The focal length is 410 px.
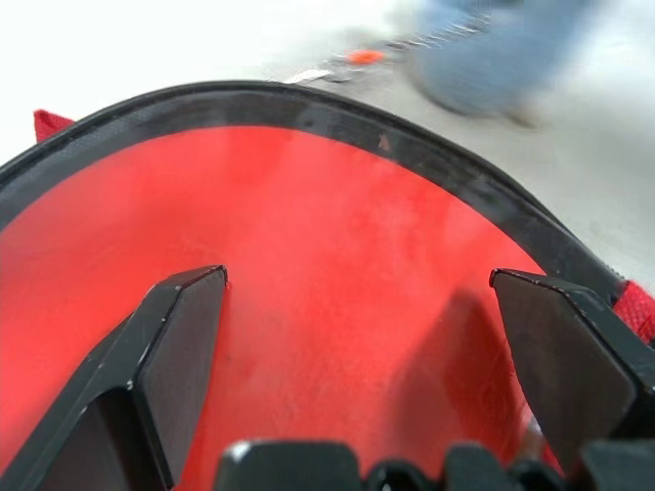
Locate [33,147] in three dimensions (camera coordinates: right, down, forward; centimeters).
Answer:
(-9.1, -3.1, 12.4)

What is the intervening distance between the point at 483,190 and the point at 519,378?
0.065 meters

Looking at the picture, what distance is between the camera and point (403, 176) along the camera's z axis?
13.8 cm

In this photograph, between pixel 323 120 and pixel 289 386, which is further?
pixel 323 120

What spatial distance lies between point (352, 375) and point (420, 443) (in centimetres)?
2.2

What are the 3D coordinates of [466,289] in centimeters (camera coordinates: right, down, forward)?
(4.0, 1.2, 11.6)

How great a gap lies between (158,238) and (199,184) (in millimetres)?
23

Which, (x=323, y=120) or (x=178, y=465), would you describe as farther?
(x=323, y=120)

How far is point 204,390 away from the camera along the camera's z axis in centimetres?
8.7

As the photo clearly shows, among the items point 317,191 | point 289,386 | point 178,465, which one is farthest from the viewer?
point 317,191

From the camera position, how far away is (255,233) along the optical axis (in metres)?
0.120

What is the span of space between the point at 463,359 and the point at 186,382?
0.068 m

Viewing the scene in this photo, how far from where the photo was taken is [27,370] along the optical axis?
0.300 ft

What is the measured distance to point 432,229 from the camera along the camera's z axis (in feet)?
0.418

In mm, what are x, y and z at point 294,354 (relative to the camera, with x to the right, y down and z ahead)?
(-8, 27, 100)

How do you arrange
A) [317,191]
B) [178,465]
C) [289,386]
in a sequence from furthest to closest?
1. [317,191]
2. [289,386]
3. [178,465]

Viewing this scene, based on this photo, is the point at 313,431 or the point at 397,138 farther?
the point at 397,138

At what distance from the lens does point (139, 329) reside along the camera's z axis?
0.067 meters

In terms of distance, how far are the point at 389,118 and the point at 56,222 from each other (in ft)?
0.372

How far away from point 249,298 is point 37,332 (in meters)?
0.051

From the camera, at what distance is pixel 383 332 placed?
10.6 centimetres

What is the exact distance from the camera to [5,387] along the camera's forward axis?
89mm

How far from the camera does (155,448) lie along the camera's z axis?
6.3 cm
